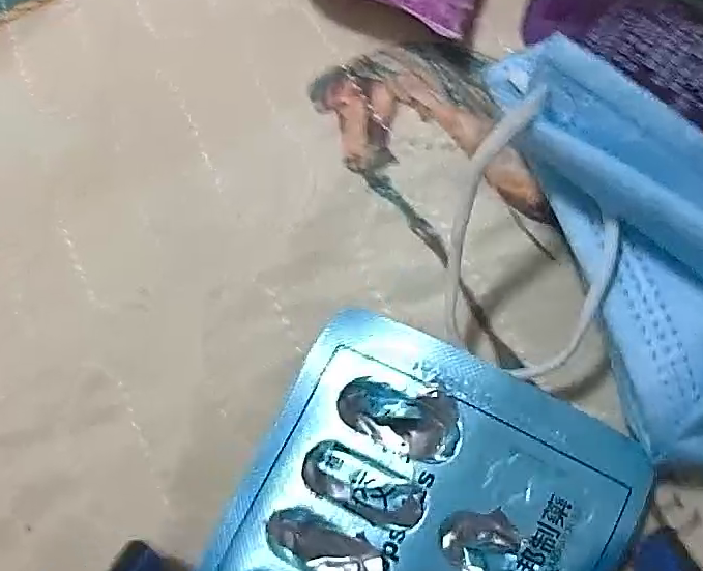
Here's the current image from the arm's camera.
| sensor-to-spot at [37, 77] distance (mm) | 157 |
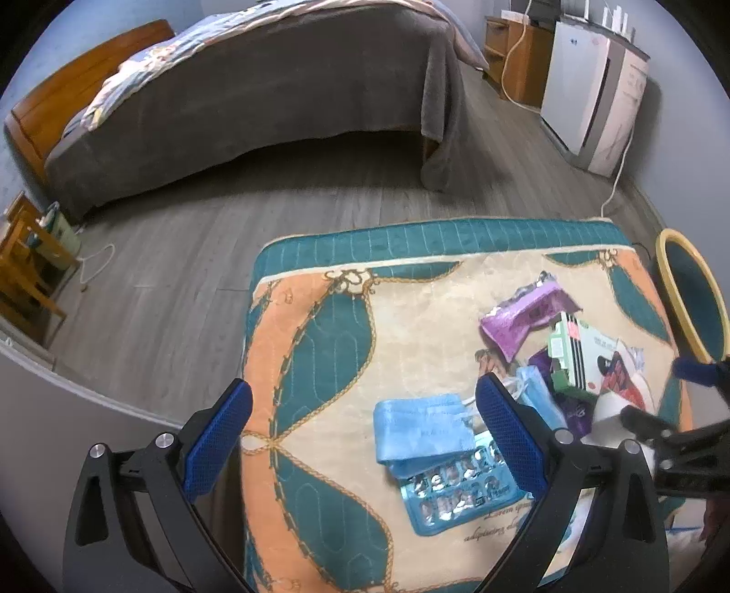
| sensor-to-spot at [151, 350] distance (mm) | 513 |
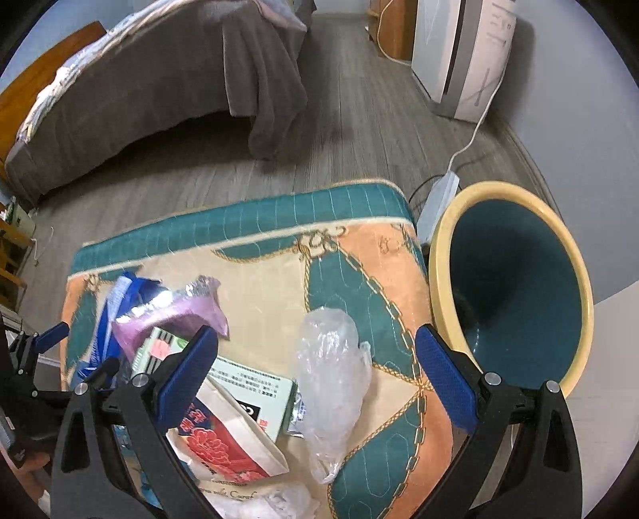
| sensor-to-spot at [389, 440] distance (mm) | 155 |
